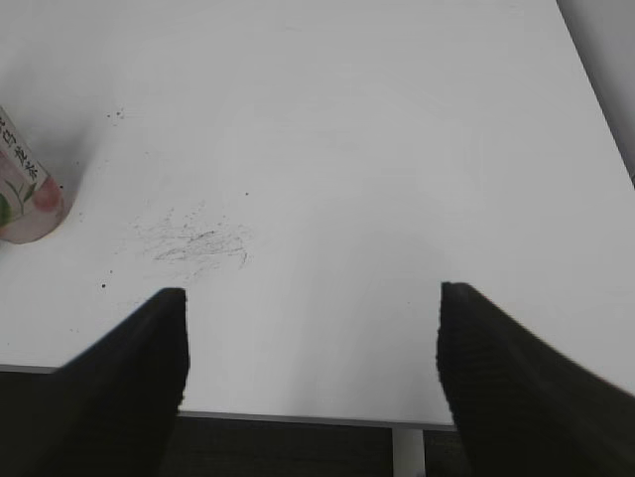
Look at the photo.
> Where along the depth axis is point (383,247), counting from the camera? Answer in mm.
That's 392 mm.
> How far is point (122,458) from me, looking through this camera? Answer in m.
0.083 m, roughly.
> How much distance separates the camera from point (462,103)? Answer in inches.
Close to 19.3 in.
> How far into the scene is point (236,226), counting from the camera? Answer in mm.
Somewhere near 406 mm.
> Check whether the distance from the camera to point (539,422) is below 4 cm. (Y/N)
N
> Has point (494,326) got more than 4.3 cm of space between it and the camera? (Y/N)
Y
